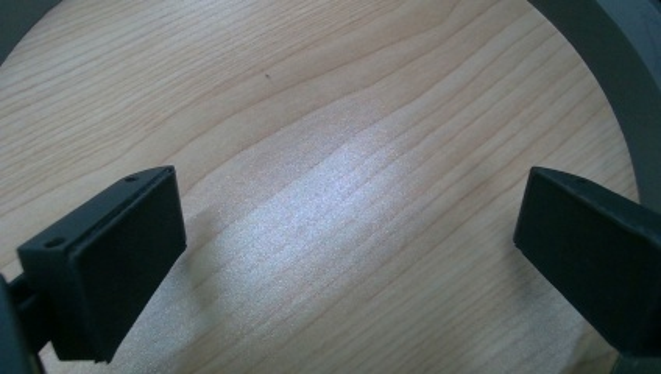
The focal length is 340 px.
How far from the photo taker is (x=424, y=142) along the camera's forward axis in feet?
0.384

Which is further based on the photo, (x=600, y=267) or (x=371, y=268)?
(x=371, y=268)

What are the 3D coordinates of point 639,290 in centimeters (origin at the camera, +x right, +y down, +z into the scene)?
(5.6, 1.9, 6.1)

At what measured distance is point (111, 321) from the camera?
0.062 m

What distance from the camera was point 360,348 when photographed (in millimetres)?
93

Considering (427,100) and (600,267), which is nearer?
(600,267)

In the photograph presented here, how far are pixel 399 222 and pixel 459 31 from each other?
8.5 cm

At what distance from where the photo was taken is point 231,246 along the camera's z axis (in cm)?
10.2

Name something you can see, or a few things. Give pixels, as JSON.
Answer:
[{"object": "grey ring", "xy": [615, 86]}]

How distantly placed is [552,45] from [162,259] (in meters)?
0.159

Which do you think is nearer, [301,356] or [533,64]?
[301,356]

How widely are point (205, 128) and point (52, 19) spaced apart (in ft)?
0.269

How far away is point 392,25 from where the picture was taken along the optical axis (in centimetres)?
13.6

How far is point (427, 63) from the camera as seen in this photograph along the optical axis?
0.130 m

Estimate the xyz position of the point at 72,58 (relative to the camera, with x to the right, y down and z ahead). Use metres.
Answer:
(-0.097, -0.048, 0.126)

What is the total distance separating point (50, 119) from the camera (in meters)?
0.116

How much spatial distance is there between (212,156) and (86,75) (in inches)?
2.35

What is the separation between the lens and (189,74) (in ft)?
0.409
